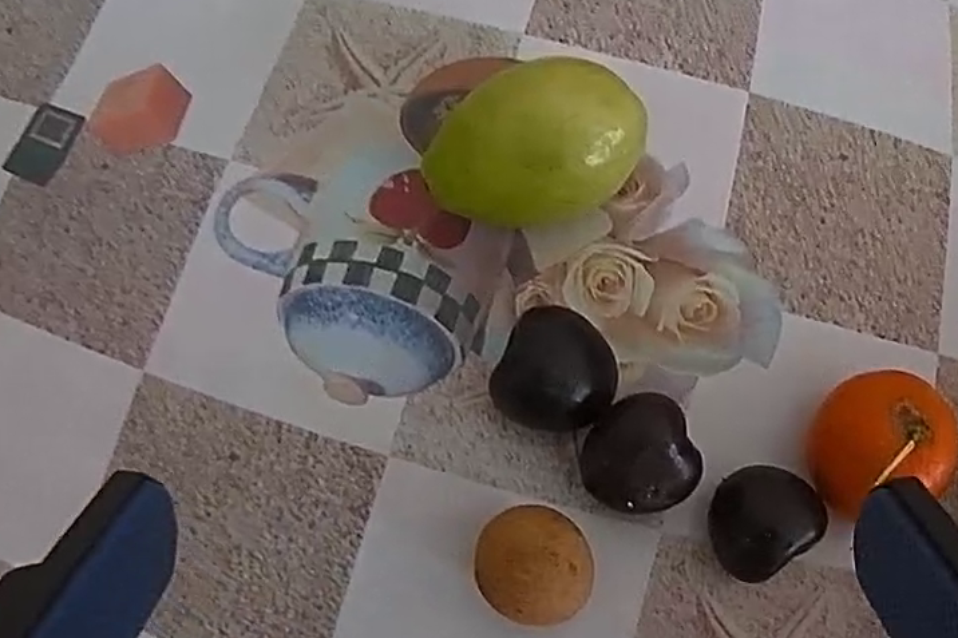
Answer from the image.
**Any idea which is longer in real life, the green mango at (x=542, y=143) or the small brown round fruit at (x=534, y=571)?**
the green mango

**Which way, right or left, should the orange at (x=883, y=427) be shifted to be centred horizontally in the image?**
left

**Which horizontal direction does the orange at (x=883, y=427) take toward the green mango in this image, right or left?**
left

**As the image shows it, is the small brown round fruit at (x=534, y=571) left or right of the orange at (x=883, y=427)?**
left

